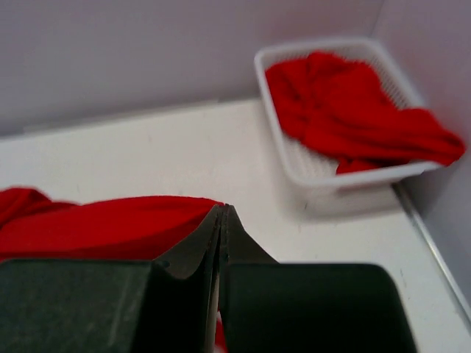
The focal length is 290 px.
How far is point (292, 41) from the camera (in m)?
0.602
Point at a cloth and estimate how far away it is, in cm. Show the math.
Pixel: (333, 106)
Edge pixels: (330, 157), (381, 90)
Span in the image = √((381 - 330)² + (157 - 90)²) = 84 px
Physical span ≈ 15.9 cm
Depth = focal length × physical span / span in the image = 290 × 15.9 / 84 = 54.9 cm
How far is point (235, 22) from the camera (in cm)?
55.1
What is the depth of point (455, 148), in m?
0.426
